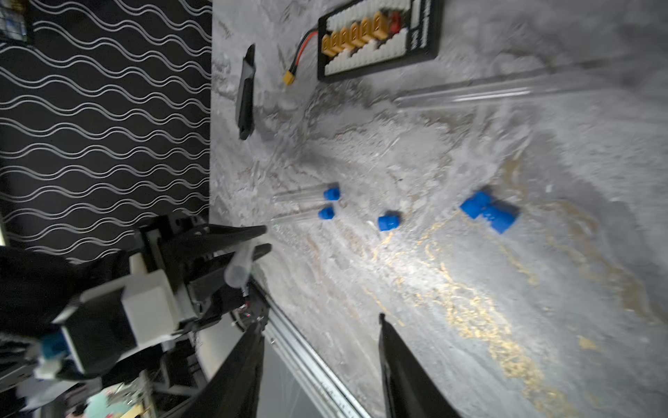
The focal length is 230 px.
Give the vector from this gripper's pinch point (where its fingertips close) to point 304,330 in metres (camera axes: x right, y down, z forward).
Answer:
(-0.035, 0.154, 0.315)

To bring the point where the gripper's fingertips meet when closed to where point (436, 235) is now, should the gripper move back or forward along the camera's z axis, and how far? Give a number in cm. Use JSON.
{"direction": "forward", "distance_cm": 13.9}

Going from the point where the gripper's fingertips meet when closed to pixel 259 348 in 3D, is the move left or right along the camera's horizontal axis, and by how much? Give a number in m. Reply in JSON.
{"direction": "left", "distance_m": 0.022}

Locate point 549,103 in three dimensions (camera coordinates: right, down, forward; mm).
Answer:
(163, -68, 168)

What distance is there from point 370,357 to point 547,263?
22.6 centimetres

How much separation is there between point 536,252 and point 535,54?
0.138 meters

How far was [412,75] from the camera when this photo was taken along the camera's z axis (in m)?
0.235

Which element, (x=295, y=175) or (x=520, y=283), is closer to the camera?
(x=520, y=283)

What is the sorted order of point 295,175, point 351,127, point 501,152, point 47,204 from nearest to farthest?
1. point 501,152
2. point 351,127
3. point 295,175
4. point 47,204

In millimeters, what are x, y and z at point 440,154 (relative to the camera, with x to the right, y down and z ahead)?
(112, -45, 223)

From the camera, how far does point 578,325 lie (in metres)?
0.169

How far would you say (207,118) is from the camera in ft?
2.167

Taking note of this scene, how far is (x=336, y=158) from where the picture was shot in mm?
317

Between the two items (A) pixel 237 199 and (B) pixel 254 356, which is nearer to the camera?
(B) pixel 254 356

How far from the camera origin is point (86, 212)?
54.2 centimetres

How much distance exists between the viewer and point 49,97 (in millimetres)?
450

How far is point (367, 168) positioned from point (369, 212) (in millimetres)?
50

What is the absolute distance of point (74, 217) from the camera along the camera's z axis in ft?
1.740

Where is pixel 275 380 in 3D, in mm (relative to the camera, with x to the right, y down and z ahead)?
(-102, 347, 495)

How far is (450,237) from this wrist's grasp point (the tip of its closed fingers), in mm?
179

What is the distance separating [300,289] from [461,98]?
0.340 metres

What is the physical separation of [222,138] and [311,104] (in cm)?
31.9

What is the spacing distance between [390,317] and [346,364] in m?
0.120

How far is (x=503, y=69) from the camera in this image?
185mm

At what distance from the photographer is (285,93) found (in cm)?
38.0

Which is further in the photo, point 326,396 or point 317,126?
point 326,396

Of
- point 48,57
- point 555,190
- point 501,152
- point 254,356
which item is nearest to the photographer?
point 254,356
